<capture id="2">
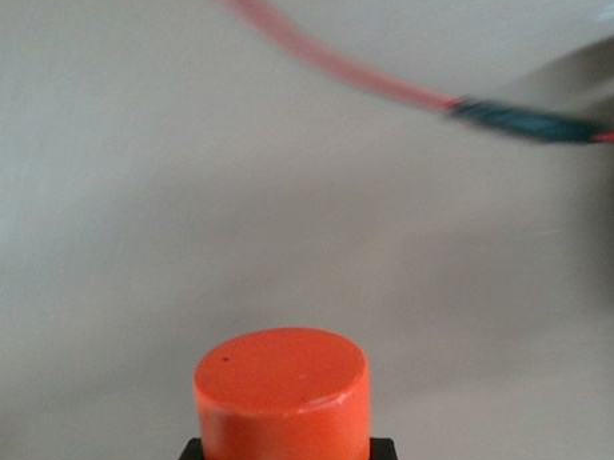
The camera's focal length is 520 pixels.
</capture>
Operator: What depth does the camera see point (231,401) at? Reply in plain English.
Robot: Somewhere near 11.8 cm.
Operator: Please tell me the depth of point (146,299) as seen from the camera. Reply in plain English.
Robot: Approximately 25.5 cm.
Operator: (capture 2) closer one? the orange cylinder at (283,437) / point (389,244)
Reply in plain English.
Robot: The orange cylinder at (283,437), it seems.
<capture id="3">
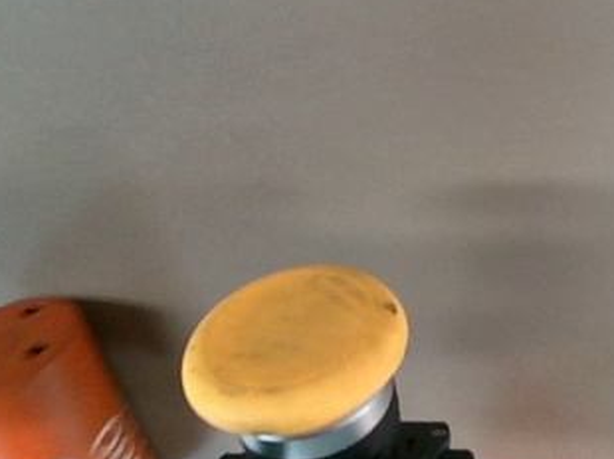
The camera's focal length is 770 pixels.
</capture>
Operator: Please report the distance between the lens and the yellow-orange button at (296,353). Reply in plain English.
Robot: Maybe 12.9 cm.
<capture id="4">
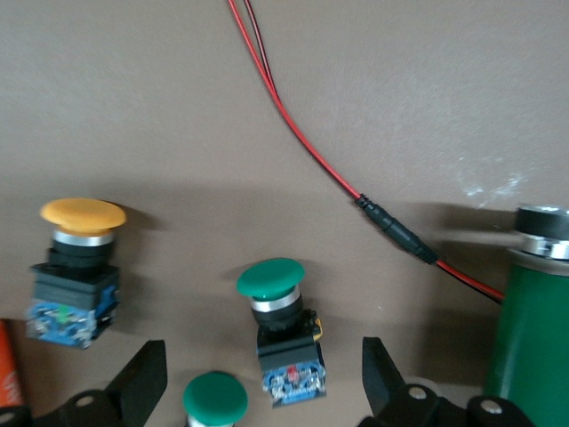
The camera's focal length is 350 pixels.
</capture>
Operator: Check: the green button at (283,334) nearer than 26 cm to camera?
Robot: yes
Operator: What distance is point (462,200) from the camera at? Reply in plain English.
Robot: Maybe 20.2 cm.
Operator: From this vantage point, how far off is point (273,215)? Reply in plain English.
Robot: It's roughly 20.4 cm from the lens.
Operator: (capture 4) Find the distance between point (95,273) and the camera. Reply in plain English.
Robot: Close to 19.2 cm.
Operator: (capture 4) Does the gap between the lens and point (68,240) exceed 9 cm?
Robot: yes
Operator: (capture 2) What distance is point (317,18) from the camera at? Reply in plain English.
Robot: About 21.2 cm.
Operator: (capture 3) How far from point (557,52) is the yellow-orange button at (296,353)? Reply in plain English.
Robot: Approximately 8.2 cm.
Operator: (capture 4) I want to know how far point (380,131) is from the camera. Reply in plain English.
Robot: Its depth is about 19.6 cm.
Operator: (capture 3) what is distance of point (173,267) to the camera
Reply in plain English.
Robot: Looks like 21.7 cm.
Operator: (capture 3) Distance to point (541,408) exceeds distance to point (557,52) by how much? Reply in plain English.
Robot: That's about 5.4 cm.
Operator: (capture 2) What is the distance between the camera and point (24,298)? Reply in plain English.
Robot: The camera is 26.2 cm from point (24,298).
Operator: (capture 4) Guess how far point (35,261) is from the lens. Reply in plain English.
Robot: It's about 21.2 cm away.
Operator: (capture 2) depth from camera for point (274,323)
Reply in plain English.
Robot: Somewhere near 25.2 cm.
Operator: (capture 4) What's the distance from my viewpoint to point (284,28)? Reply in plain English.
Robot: The camera is 18.7 cm from point (284,28).
